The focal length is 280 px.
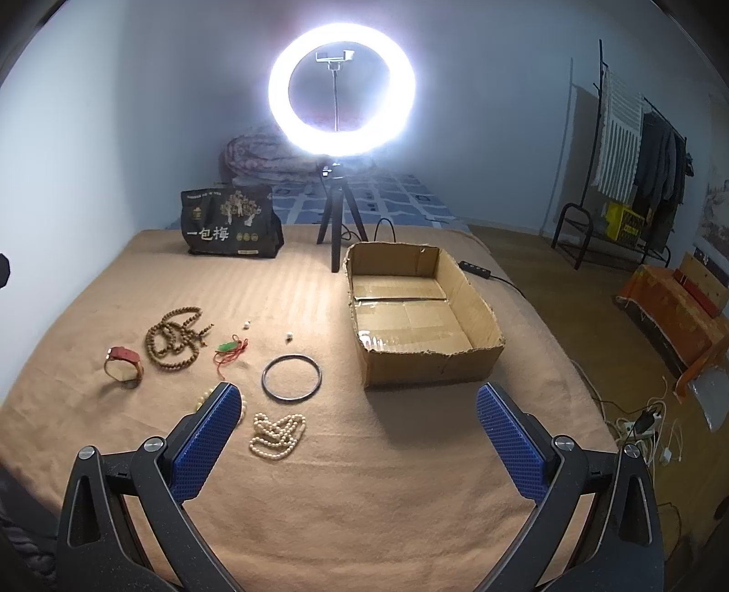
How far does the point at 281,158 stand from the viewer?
1.127 metres

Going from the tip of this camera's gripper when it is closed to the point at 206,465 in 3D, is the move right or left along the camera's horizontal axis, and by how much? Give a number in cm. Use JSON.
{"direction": "left", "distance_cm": 5.1}

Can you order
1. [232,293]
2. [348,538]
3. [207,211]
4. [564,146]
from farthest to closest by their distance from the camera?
1. [564,146]
2. [207,211]
3. [232,293]
4. [348,538]

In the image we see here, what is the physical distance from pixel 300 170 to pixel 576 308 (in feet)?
4.848

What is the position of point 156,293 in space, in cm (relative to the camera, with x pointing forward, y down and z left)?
(42.9, -1.8, 38.0)

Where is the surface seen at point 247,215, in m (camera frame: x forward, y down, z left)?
(0.523, -0.180, 0.228)

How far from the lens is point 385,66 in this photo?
34.7 cm

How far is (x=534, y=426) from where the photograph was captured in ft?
0.234

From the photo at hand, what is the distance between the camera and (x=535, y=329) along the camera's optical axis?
41.0cm

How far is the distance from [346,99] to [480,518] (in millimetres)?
611

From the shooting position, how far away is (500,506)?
18.9 cm

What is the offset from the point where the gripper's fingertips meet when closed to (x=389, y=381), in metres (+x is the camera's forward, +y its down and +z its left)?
(0.172, 0.051, -0.033)

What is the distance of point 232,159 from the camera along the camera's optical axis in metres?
1.077

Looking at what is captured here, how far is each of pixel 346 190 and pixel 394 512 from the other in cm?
51.5

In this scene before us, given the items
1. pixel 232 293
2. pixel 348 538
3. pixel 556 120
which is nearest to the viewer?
pixel 348 538

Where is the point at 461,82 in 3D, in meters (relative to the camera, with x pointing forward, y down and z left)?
(1.270, -1.386, -0.645)

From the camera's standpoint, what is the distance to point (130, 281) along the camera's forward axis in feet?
1.501

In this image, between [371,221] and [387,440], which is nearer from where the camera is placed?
[387,440]

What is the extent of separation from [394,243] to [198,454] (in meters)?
0.454

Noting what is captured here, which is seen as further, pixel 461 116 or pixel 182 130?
pixel 461 116

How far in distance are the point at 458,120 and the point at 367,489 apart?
6.273 ft

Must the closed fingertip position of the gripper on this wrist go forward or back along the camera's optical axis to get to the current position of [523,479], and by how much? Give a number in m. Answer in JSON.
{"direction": "back", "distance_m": 0.067}

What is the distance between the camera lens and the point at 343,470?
22.7cm

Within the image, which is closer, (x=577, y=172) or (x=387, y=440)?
(x=387, y=440)

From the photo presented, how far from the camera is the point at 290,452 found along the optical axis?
239 mm

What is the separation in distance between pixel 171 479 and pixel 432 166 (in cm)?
190.9

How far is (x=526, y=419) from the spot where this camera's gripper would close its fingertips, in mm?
77
